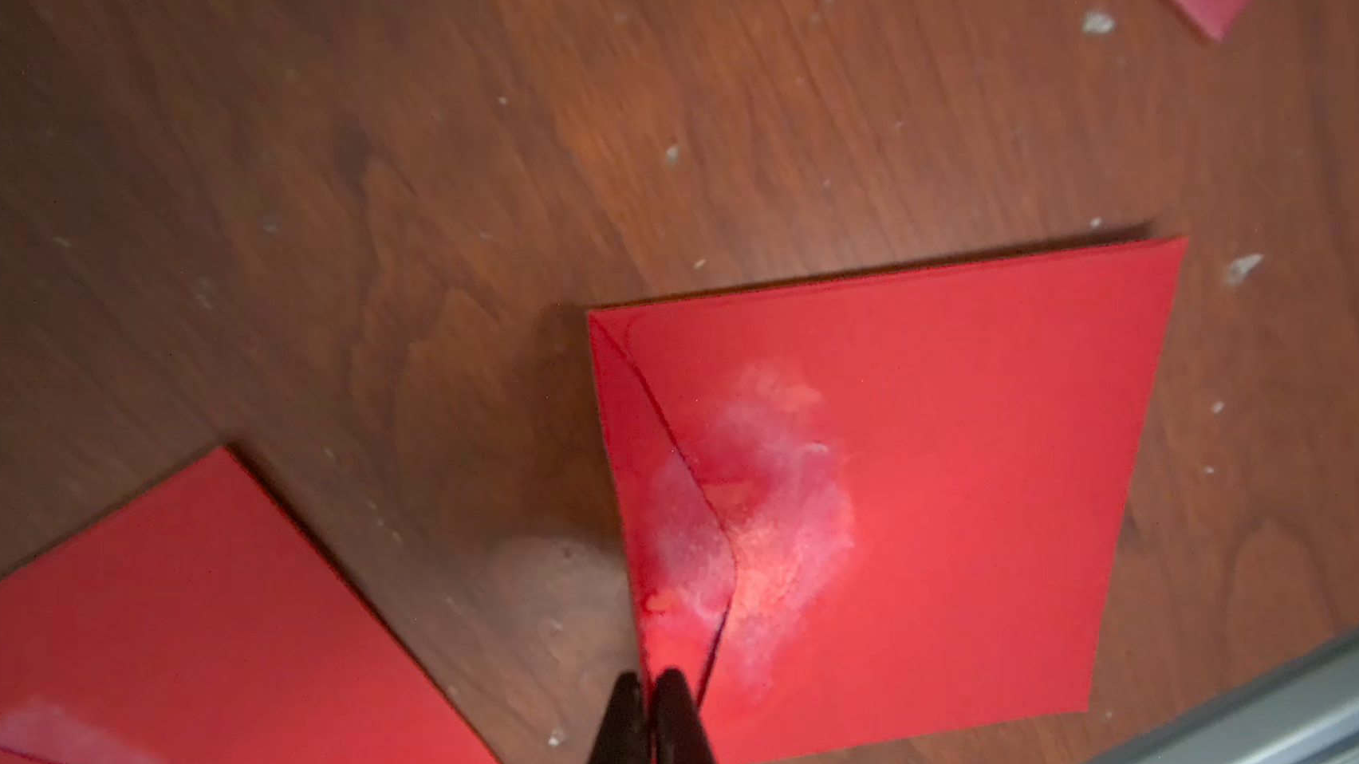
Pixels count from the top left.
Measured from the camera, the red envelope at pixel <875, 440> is 10.7 cm away.
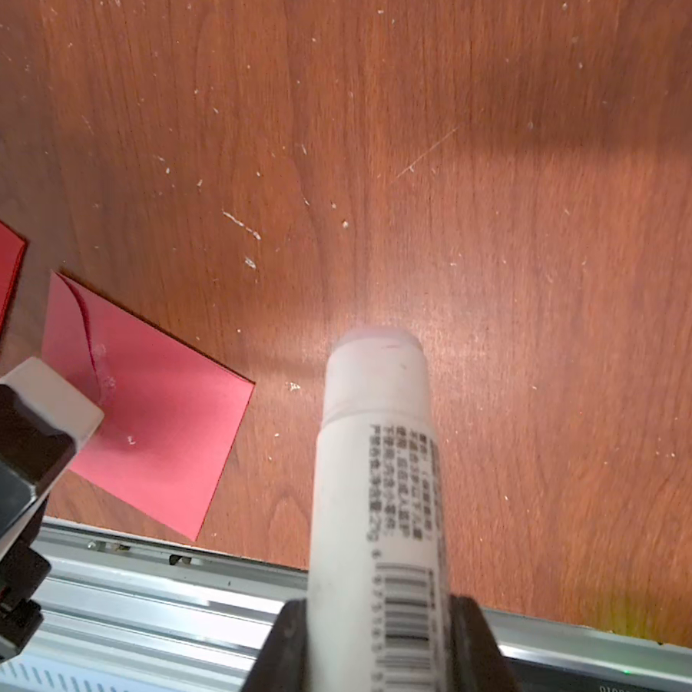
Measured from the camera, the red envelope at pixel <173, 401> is 25.1 cm away.
